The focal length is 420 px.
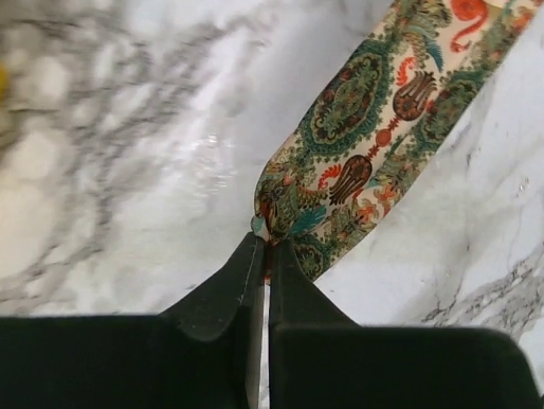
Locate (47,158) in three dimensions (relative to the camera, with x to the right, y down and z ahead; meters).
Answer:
(-0.126, -0.026, 0.234)

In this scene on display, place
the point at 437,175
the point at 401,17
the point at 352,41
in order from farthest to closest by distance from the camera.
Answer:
the point at 437,175, the point at 352,41, the point at 401,17

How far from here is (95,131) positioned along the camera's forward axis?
227 millimetres

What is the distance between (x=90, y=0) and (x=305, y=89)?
11.5cm

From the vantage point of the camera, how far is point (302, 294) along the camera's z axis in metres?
0.093

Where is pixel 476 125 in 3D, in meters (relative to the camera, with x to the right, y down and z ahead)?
(0.108, -0.041, 0.213)

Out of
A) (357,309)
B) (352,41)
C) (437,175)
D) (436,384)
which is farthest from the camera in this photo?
(357,309)

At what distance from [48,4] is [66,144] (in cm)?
7.1

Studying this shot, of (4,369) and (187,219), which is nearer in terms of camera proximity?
(4,369)

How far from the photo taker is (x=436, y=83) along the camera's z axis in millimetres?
143

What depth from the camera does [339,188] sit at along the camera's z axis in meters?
0.146

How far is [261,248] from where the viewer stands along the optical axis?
0.130 meters

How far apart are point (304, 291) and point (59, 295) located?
0.225 metres

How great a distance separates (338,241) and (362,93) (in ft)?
0.173

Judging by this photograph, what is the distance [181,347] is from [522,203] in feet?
0.778

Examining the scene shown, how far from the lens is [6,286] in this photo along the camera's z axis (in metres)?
0.265

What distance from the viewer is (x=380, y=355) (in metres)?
0.032

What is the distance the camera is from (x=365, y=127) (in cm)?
14.3

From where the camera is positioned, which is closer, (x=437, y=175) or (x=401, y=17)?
(x=401, y=17)

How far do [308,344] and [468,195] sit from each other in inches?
8.72

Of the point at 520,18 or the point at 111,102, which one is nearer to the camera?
the point at 520,18

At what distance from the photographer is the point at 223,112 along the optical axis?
0.219m

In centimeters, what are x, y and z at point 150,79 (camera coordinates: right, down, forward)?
(-6.3, -6.5, 21.5)
